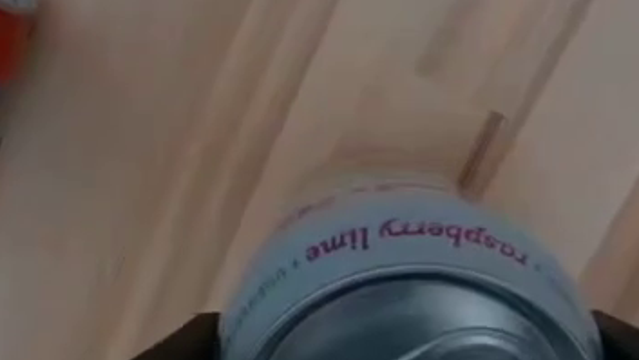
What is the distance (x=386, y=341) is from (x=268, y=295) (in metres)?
0.018

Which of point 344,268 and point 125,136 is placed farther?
point 125,136

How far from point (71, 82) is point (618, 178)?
0.179 m

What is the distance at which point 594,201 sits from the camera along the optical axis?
0.188 metres

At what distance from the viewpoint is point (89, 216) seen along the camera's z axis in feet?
0.652

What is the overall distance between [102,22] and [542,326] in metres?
0.165

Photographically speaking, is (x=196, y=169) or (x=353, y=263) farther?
(x=196, y=169)

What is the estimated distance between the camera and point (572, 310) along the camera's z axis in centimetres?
8.3

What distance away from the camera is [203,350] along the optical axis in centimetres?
9.0

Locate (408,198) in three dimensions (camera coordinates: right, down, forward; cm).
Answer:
(1.4, 0.3, 9.3)

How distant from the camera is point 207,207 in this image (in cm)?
19.6

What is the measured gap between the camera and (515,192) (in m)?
0.190

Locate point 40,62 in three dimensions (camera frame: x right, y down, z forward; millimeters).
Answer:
(-89, -37, 194)

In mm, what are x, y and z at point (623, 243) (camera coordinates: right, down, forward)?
(100, 21, 189)

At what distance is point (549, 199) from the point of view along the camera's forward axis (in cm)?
18.9

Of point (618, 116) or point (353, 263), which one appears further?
point (618, 116)

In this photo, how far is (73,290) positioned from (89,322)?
1.3 centimetres

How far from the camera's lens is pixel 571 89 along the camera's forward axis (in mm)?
185

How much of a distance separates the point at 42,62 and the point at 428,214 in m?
0.155

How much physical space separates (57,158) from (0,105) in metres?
0.024

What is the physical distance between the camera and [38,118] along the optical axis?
196 millimetres
